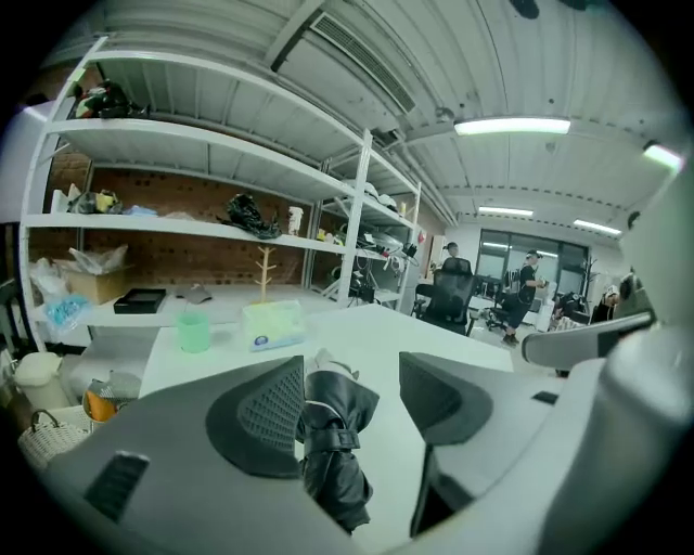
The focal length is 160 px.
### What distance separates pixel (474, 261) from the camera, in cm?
433.8

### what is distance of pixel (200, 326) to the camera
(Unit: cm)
23.4

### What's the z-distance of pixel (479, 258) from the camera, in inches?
172.1

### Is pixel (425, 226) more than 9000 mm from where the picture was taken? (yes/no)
no

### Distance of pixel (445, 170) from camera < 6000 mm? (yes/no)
yes

